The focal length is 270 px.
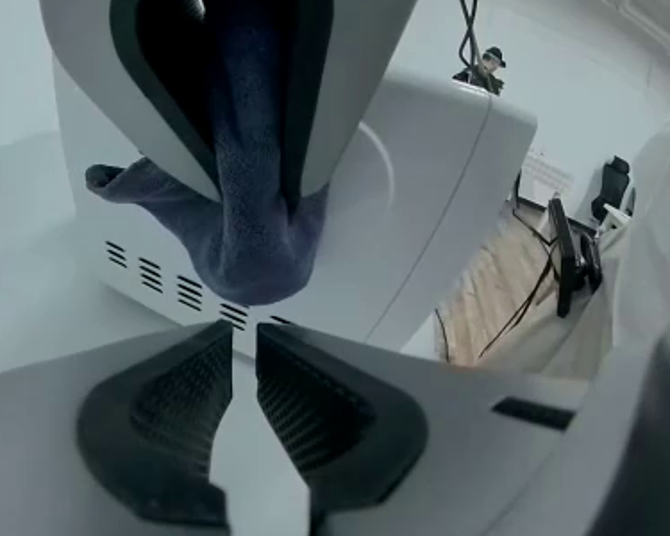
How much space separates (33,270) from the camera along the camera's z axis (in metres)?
0.195

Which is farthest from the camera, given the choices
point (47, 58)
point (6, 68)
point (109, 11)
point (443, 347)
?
point (443, 347)

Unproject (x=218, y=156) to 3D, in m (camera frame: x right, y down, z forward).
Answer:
(-0.041, -0.040, 0.084)

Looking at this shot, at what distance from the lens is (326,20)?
5.9 centimetres

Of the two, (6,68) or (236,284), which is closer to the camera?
(236,284)

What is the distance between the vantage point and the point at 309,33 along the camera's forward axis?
61 mm

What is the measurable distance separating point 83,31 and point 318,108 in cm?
8.4

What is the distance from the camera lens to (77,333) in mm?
187

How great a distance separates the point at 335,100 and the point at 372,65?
1.7 cm

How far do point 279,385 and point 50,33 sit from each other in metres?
0.136

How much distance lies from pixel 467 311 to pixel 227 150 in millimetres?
1798

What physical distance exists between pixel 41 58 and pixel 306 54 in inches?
34.46

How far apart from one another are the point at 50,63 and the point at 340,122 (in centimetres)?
89.3

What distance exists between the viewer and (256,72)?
2.99 inches

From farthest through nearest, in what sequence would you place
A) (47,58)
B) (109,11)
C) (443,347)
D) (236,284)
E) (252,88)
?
(443,347) > (47,58) > (236,284) > (252,88) > (109,11)

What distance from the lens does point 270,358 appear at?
84mm

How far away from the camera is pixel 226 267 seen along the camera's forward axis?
109 mm

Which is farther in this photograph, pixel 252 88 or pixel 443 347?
pixel 443 347

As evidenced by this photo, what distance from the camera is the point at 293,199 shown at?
0.110 meters

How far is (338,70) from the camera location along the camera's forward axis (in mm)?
73

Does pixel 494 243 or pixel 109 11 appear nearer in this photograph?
pixel 109 11

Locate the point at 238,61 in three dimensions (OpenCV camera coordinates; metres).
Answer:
(-0.030, -0.073, 0.073)

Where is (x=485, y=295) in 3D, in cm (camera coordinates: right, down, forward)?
(99.3, 20.9, 184.5)
